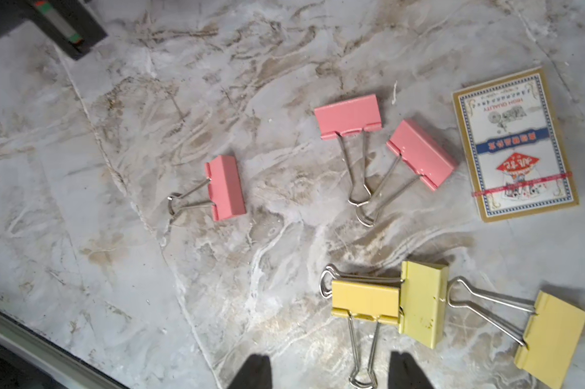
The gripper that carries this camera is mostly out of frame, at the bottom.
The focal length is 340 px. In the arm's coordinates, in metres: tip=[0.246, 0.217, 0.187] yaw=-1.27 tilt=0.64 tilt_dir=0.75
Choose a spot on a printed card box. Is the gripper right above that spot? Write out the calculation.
Printed card box: pixel (515, 146)
Where the gripper would land: (401, 276)
Gap right in the picture ≈ 0.077 m
Gap up in the picture ≈ 0.086 m
Picture right, in the arm's axes = (cos(yaw), sin(yaw)) = (cos(-1.27), sin(-1.27)) = (0.296, -0.955)
Picture up, in the arm's axes = (-sin(yaw), cos(yaw)) = (0.955, 0.296)
Move = gap right × picture right + gap up × picture up = 0.077 × (0.296, -0.955) + 0.086 × (0.955, 0.296) = (0.105, -0.048) m
Target = tip + move = (0.246, 0.217) + (0.105, -0.048) = (0.351, 0.169) m
Distance to move = √(0.105² + (-0.048)²) = 0.115 m
Lined up (within 0.02 m)? 0.115 ≥ 0.02, so no
